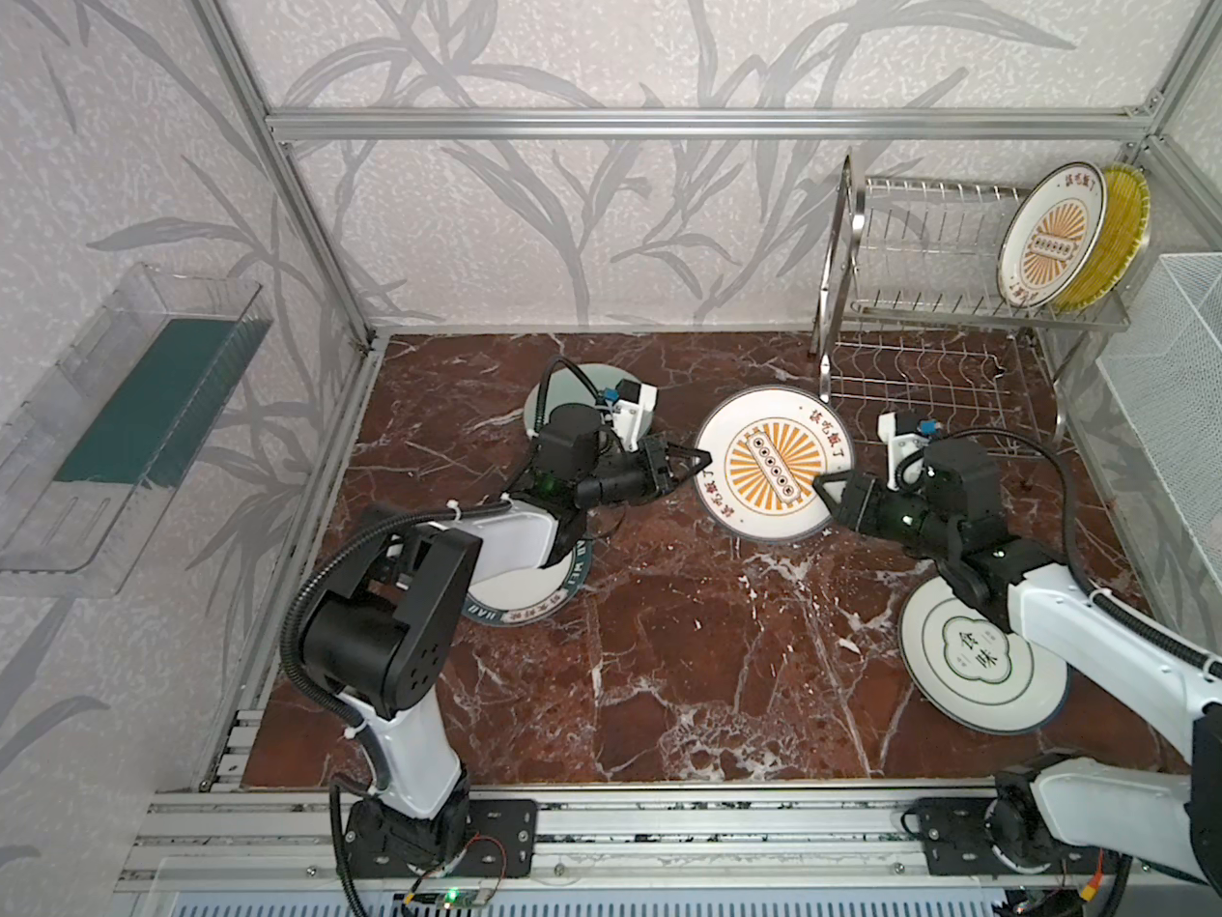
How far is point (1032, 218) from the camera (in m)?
0.91
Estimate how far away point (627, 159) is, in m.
1.03
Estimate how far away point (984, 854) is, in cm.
73.9
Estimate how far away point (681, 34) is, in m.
0.90
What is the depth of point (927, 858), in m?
0.73
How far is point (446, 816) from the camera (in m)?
0.66
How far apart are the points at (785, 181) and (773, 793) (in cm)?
81.6
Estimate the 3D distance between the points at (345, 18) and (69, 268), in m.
0.43
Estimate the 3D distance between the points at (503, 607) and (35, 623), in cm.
45.4
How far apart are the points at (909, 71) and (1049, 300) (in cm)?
36.2
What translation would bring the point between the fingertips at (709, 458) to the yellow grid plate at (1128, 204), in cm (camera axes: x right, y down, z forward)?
47.1, -29.6, -8.2
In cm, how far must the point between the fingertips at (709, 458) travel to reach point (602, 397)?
15.4
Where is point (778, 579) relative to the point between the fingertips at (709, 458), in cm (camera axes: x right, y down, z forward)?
9.5, 16.7, 6.0
